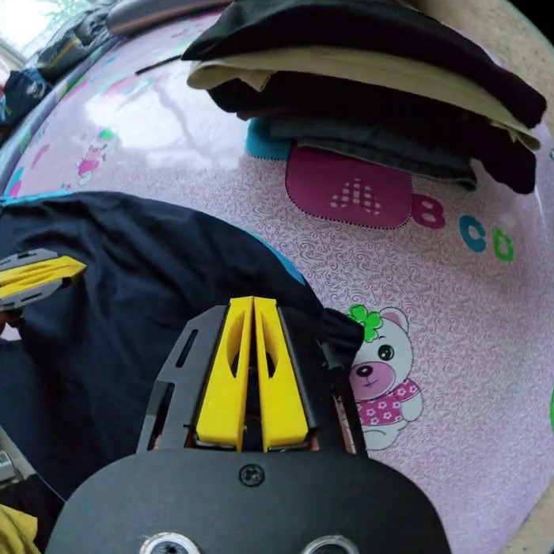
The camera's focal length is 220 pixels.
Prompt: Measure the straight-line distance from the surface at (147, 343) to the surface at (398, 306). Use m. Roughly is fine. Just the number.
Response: 0.27

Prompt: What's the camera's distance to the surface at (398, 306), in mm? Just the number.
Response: 210

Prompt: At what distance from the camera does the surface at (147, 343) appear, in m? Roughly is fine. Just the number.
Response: 0.20

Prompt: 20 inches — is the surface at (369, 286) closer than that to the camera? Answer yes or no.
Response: yes

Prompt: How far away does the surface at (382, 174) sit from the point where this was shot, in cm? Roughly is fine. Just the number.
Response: 24

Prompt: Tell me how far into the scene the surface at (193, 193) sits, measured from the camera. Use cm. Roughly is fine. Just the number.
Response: 26

